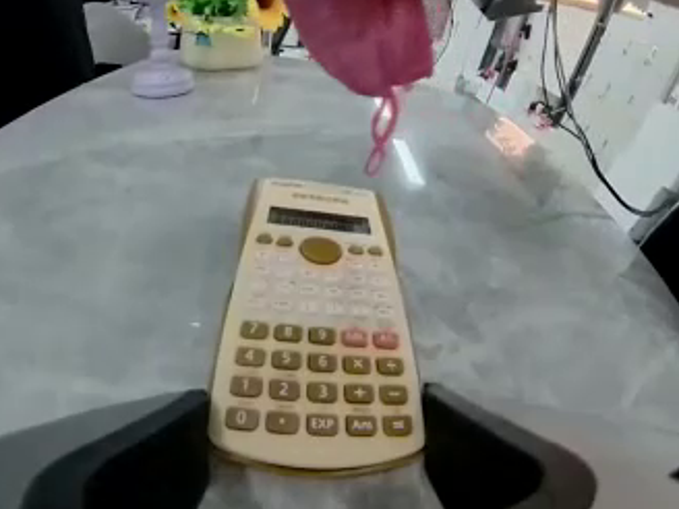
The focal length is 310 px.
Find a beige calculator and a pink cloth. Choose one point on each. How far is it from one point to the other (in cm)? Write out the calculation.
Beige calculator: at (315, 381), depth ~ 9.9 cm
Pink cloth: at (367, 32), depth ~ 14.7 cm
Offset across the image ~ 16.1 cm
Depth offset = 14.7 - 9.9 = 4.8 cm
Straight-line distance = sqrt(offset across the image**2 + depth offset**2) = sqrt(16.1**2 + 4.8**2) = 16.8 cm
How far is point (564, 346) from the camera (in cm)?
14.2
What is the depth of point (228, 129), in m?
0.276
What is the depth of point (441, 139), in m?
0.333
